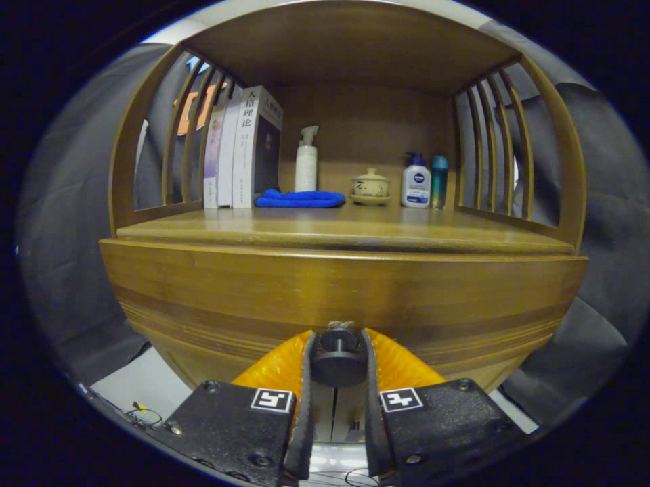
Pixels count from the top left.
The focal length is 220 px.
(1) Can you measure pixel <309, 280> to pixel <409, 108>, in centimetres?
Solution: 51.9 cm
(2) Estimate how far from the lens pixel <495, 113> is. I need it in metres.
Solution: 0.223 m
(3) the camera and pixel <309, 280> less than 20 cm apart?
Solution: yes
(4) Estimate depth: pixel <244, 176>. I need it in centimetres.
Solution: 33.2 cm
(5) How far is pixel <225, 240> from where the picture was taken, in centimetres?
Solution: 15.8 cm
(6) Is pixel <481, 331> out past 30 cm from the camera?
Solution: no
